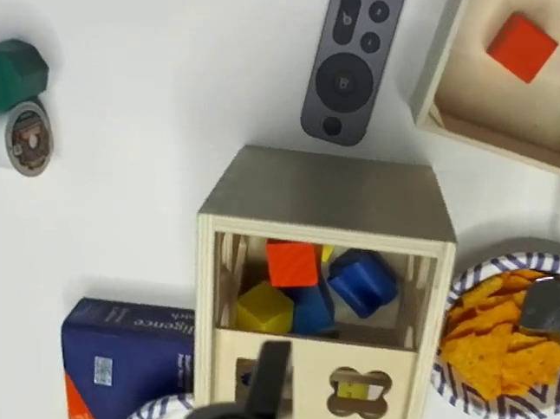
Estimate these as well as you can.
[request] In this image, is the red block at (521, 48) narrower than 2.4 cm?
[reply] no
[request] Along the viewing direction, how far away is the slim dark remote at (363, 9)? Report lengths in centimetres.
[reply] 40.8
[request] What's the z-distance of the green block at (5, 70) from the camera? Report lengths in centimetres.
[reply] 39.6
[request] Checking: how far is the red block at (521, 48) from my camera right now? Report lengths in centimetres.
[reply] 39.1
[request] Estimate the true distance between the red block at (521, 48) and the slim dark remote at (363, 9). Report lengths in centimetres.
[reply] 10.3
